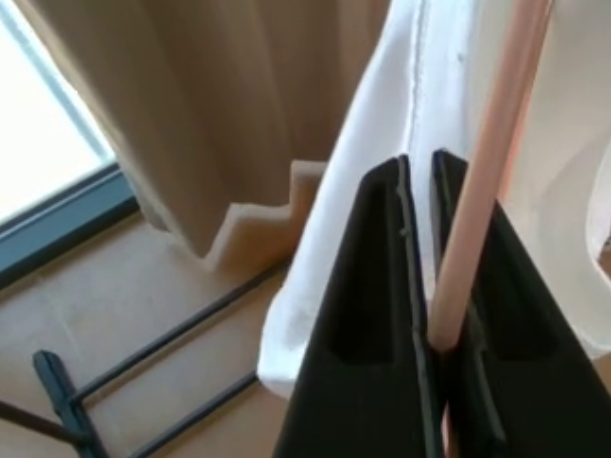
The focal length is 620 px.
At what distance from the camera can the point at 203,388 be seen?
124.8 cm

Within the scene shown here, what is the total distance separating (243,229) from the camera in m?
1.40

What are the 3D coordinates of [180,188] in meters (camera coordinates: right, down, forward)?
(-0.221, -0.075, 1.149)

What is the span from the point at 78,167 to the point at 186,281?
0.35 m

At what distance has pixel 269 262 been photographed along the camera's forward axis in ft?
4.44

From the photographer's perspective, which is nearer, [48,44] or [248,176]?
[48,44]

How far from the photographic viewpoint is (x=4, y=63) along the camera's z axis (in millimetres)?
1126

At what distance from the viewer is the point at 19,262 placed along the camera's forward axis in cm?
136.8

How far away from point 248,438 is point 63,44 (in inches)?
30.18

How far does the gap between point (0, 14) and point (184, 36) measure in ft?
1.16

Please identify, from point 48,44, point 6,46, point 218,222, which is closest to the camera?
point 48,44

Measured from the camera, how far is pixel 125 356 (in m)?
1.29

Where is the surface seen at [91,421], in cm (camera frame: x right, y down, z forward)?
(-40.2, 36.4, 124.5)

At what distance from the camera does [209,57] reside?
96.1cm

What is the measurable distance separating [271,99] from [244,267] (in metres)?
0.40

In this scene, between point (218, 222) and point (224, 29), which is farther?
point (218, 222)

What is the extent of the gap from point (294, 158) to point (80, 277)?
52.1cm

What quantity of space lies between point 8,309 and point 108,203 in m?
0.29

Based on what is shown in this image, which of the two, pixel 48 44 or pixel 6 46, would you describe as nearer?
pixel 48 44

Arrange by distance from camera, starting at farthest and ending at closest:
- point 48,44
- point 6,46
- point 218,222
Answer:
point 218,222
point 6,46
point 48,44

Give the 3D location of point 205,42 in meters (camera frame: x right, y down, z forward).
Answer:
(-0.146, -0.278, 0.931)

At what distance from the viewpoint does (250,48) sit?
976 mm

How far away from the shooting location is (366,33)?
3.326 ft
